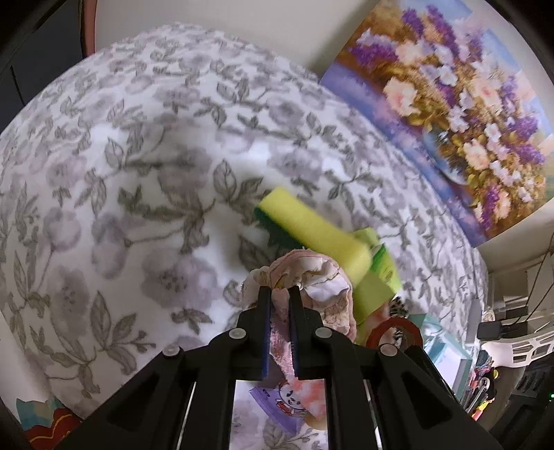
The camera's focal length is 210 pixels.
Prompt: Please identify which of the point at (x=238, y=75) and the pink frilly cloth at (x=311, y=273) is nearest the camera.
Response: the pink frilly cloth at (x=311, y=273)

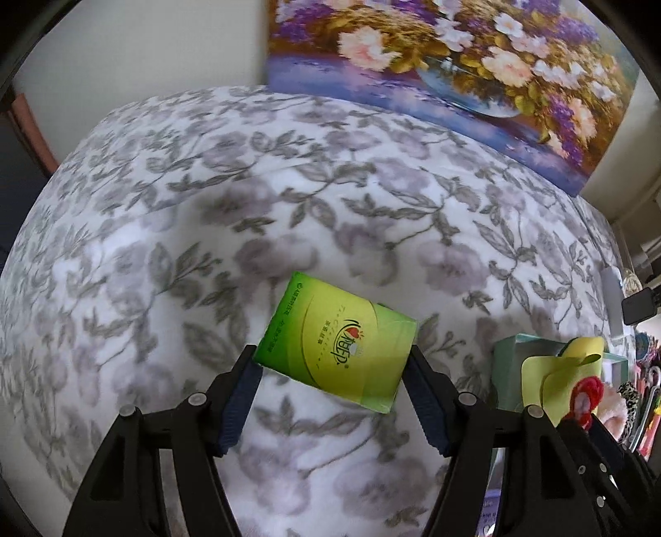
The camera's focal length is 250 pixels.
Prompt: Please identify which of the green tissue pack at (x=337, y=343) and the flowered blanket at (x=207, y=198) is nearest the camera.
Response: the green tissue pack

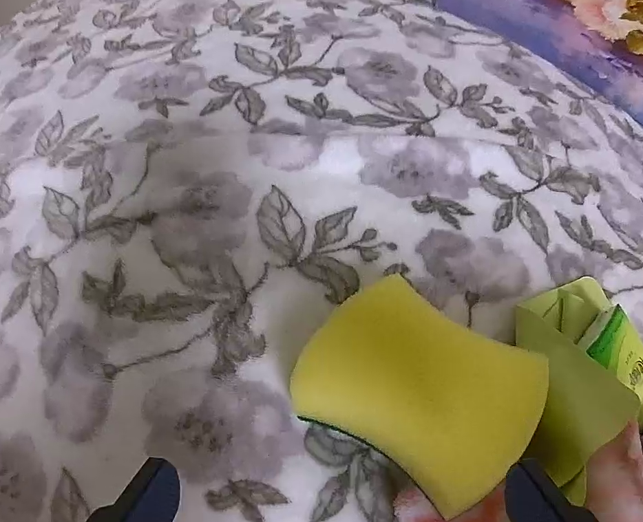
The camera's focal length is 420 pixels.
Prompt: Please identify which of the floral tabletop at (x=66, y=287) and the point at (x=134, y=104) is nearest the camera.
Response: the floral tabletop at (x=66, y=287)

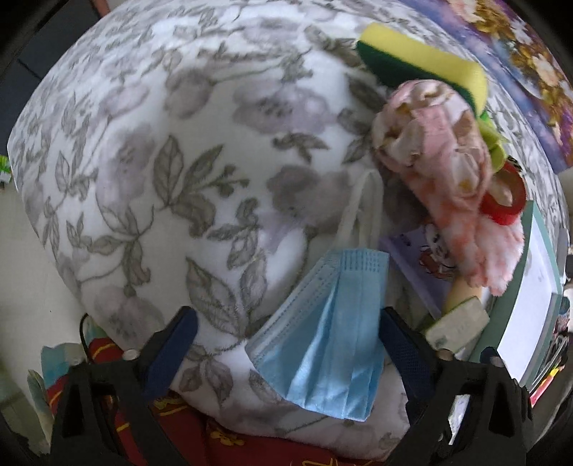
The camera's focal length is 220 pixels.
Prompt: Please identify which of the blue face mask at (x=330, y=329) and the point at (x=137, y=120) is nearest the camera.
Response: the blue face mask at (x=330, y=329)

